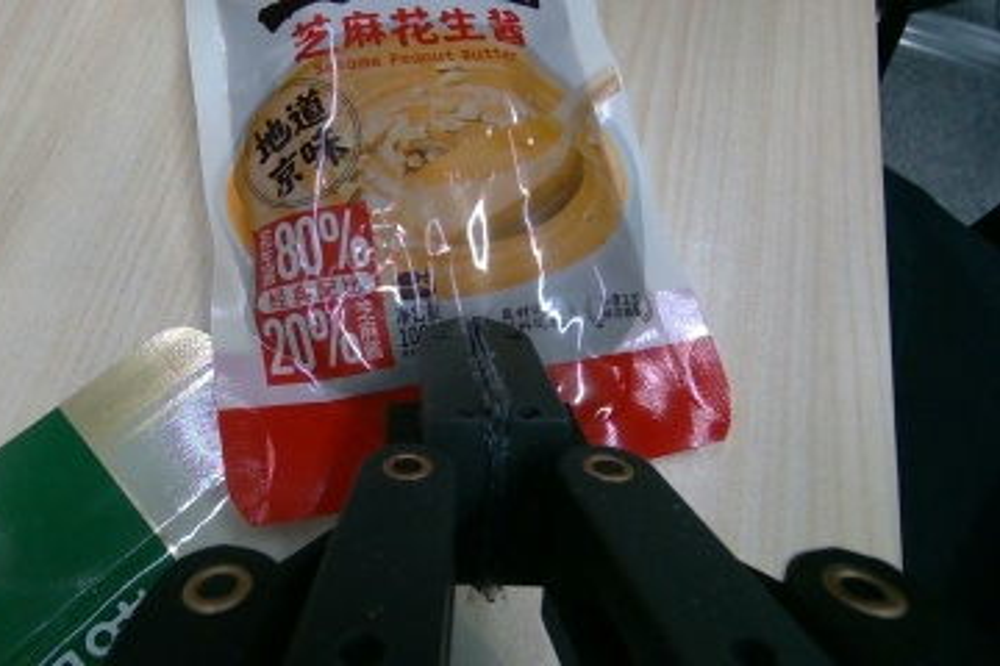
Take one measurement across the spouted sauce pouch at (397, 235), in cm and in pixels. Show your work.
Actual span ≈ 9.0 cm
Edges: (215, 264), (649, 196)
Span in pixels = √((649 − 215)² + (264 − 196)²) = 439 px
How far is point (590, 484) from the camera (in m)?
0.067
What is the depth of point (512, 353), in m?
0.086
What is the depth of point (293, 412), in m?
0.104
